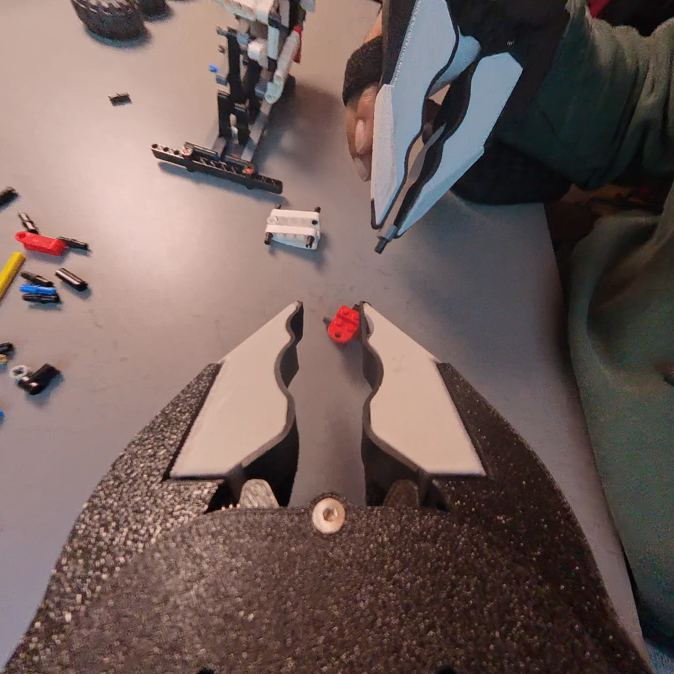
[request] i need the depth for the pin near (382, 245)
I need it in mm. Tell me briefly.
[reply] Estimated at 158 mm.
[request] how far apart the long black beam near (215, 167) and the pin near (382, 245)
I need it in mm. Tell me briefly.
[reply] About 159 mm apart.
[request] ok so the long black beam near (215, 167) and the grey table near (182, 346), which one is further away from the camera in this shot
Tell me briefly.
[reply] The farther one is the long black beam.
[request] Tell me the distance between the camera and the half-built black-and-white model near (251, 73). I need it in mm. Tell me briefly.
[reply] About 228 mm.
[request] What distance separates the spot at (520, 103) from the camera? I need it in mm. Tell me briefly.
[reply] Close to 151 mm.
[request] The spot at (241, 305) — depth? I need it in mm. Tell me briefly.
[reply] 195 mm or so.
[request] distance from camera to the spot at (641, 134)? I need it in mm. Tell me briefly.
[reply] It's 270 mm away.
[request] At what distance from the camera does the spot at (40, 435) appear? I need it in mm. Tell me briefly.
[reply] Depth: 143 mm.
